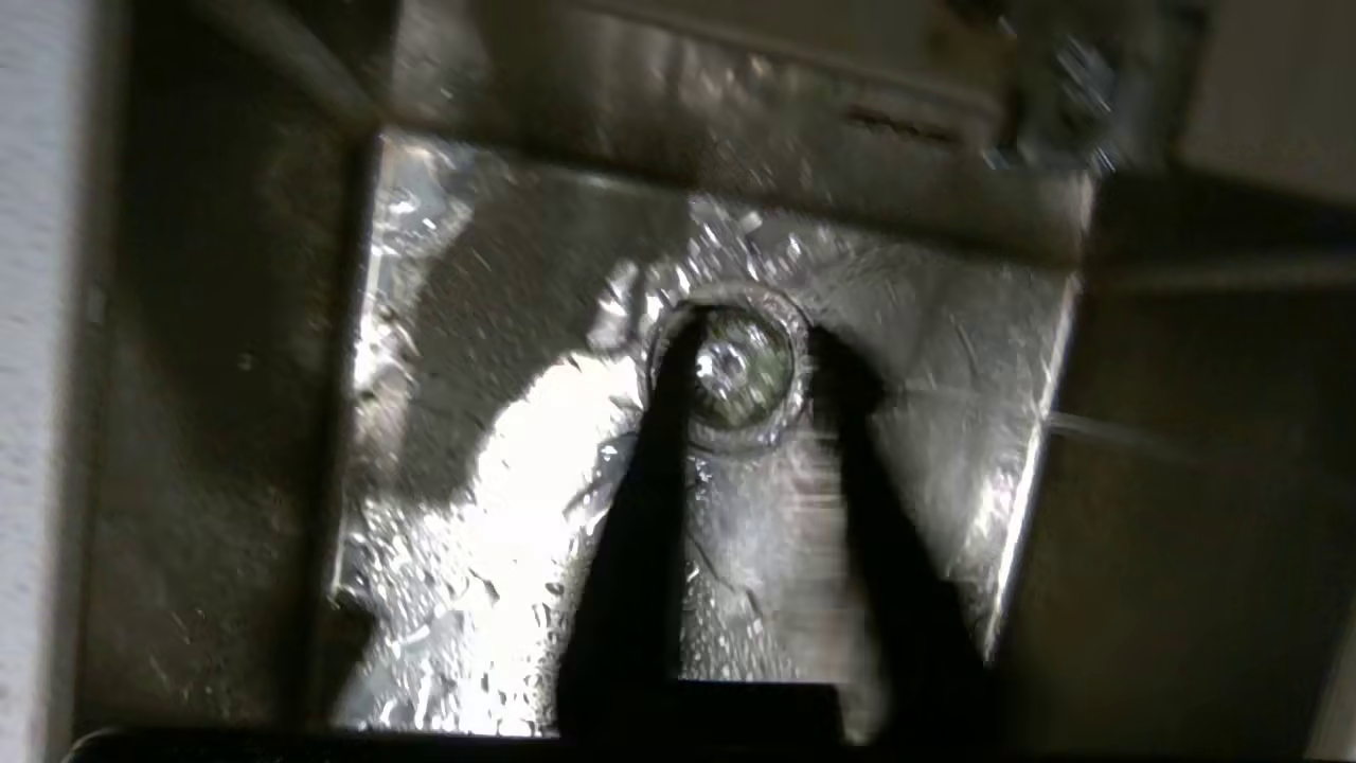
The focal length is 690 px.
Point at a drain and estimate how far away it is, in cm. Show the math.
Location: (750, 356)
Opposite edges: (727, 284), (727, 451)
Size in the image = 451 - 284 = 167 px
Physical size ~ 11.1 cm
Distance = focal length * physical size / size in the image = 690 * 11.1 / 167 = 45.9 cm
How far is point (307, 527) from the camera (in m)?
0.406
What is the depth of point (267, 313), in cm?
32.3
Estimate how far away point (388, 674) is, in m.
0.451
